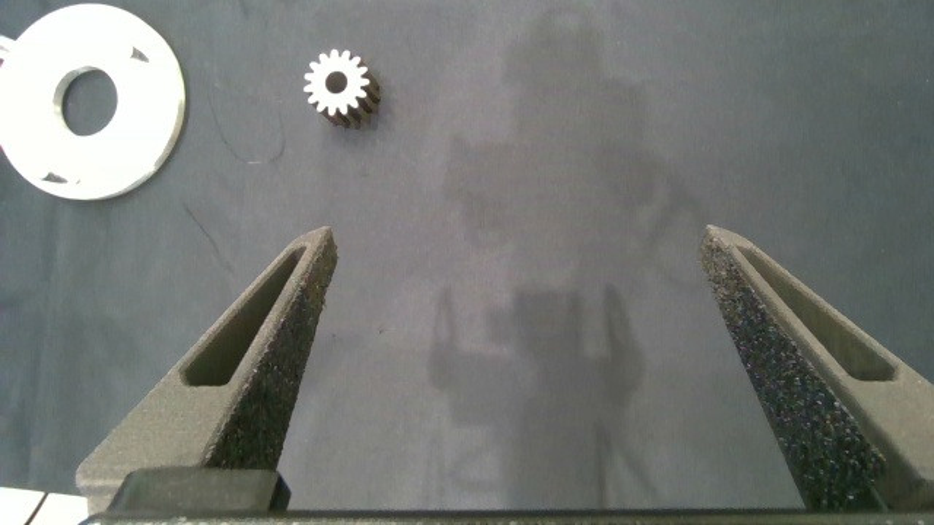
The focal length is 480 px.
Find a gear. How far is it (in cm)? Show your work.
Pixel: (342, 86)
Edge pixels: (319, 112), (366, 65)
Span in the image = sqrt((366 - 319)**2 + (112 - 65)**2) = 66 px
Real span ~ 4.1 cm
Depth = focal length * real span / span in the image = 480 * 4.1 / 66 = 29.8 cm
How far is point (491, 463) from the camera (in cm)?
30.1
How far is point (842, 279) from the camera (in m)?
0.284
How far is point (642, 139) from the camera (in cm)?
29.8
